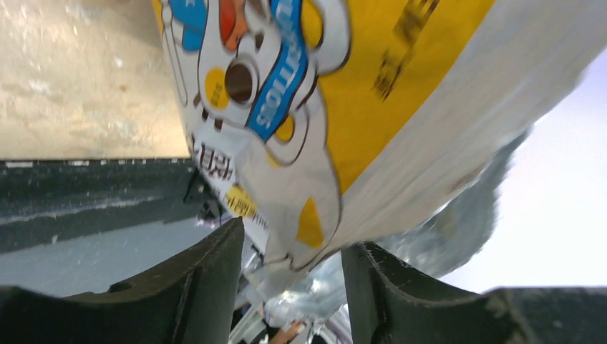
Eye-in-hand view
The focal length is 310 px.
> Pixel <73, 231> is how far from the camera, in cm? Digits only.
35.0
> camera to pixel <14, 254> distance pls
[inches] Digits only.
12.3
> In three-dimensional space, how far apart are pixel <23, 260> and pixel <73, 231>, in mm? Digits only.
49
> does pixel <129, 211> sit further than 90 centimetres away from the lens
No.
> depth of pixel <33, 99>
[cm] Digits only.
24.1
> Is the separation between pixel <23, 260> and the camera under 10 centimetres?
No.
